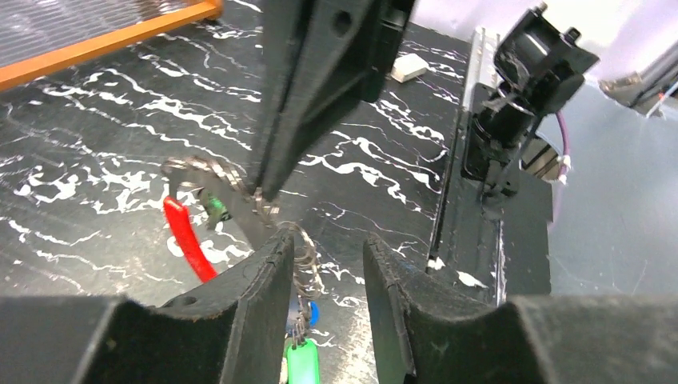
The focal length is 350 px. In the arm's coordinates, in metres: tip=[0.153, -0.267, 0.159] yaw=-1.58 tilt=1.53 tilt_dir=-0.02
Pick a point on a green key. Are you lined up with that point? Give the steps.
Green key: pixel (302, 355)
Going straight down, the gripper lands at: (286, 332)
Offset right in the picture ~ 0.012 m
Offset up in the picture ~ -0.018 m
Picture right, in the arm's axes = (cos(yaw), sin(yaw)) = (cos(-1.58), sin(-1.58)) = (-0.009, -1.000)
Picture up, in the arm's axes = (-sin(yaw), cos(yaw)) = (1.000, -0.009)
Move = offset right * picture right + offset up * picture up = 0.012 * (-0.009, -1.000) + (-0.018) * (1.000, -0.009) = (-0.018, -0.012) m
New position = tip + move = (0.153, -0.267) + (-0.018, -0.012) = (0.135, -0.279) m
Length of the move = sqrt((-0.018)**2 + (-0.012)**2) = 0.022 m
Lined up (within 0.02 m)? 0.022 >= 0.02, so no
